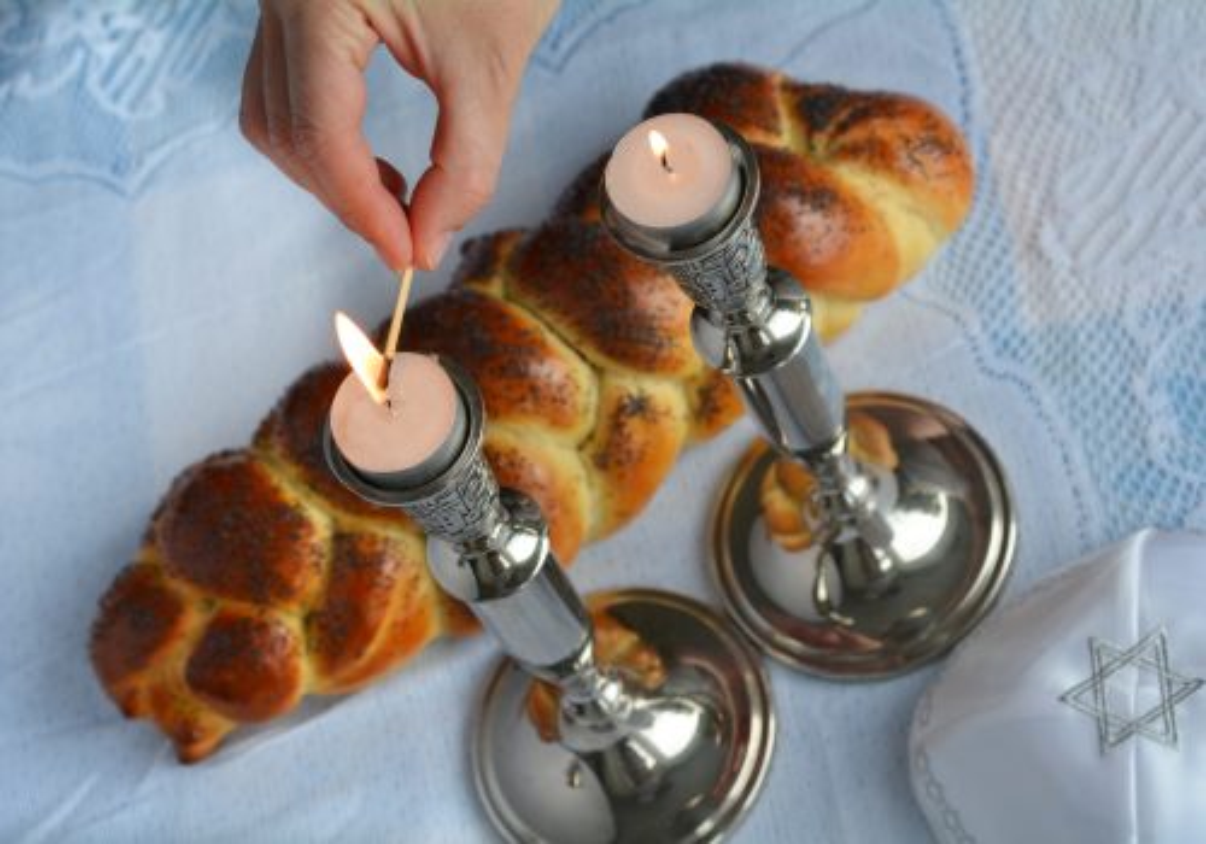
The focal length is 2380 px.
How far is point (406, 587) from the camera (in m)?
0.819
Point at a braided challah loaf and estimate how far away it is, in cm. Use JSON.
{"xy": [548, 406], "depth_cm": 81.9}
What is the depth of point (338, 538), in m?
0.822
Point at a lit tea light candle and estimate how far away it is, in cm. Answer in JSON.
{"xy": [394, 413], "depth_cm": 63.6}
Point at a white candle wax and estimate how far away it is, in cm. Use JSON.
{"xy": [669, 172], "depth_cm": 65.4}
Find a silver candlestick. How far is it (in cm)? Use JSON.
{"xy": [857, 512], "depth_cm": 81.0}
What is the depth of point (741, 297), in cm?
68.7
